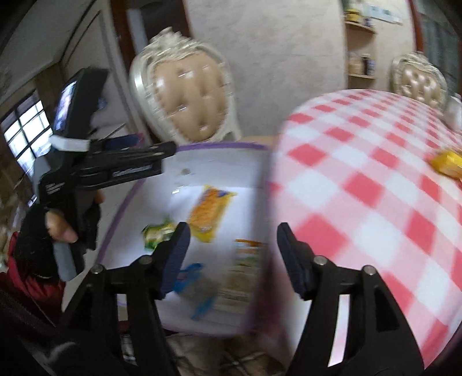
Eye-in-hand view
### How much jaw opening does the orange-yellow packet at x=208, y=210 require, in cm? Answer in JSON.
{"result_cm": 5.8}

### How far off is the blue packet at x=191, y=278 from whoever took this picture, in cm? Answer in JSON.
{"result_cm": 25.3}

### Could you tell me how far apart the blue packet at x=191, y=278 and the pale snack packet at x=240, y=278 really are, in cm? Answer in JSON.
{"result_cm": 8.0}

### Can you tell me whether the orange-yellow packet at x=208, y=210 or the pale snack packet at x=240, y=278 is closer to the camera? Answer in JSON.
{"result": "pale snack packet"}

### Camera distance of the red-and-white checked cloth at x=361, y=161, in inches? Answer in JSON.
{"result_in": 9.2}

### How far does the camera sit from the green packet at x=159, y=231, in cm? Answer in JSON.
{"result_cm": 31.8}

